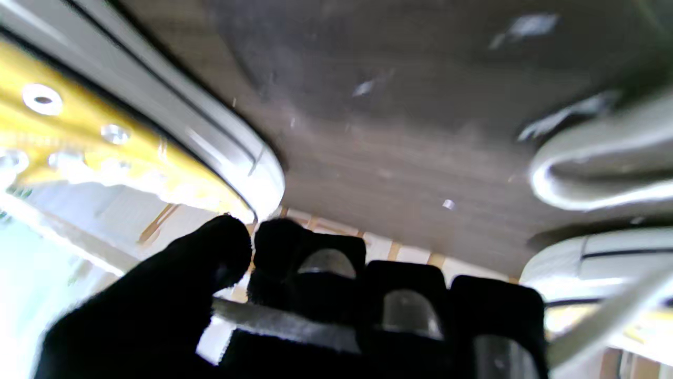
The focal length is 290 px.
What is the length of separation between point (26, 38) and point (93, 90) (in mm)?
18

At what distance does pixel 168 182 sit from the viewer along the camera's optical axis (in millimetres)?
134

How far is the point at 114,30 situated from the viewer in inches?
3.58

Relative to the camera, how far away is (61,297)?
0.42 m

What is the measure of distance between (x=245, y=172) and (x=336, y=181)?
71 millimetres

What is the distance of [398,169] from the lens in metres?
0.14

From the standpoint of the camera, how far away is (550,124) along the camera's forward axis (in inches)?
3.07

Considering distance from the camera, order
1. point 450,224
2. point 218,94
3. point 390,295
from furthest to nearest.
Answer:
point 450,224
point 218,94
point 390,295

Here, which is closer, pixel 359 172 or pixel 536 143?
pixel 536 143

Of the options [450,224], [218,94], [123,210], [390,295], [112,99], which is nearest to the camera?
[390,295]

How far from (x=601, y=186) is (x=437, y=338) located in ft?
0.27

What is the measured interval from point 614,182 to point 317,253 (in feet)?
0.32

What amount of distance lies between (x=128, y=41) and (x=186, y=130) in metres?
0.03

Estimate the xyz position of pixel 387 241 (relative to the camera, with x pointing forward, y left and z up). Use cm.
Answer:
(34.0, -7.2, -4.4)

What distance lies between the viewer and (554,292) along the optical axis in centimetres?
14.1

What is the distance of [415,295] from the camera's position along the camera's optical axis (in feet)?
0.22

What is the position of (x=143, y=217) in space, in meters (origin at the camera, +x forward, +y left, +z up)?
(0.457, 0.291, -0.020)

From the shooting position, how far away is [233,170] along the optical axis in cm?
14.1

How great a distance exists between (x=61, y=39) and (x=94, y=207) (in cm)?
52.5

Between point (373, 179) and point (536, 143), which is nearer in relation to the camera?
point (536, 143)

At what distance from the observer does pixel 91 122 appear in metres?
0.09

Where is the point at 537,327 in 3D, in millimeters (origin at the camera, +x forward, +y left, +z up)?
(64, -47, -28)

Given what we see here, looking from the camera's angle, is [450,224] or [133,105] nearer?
[133,105]
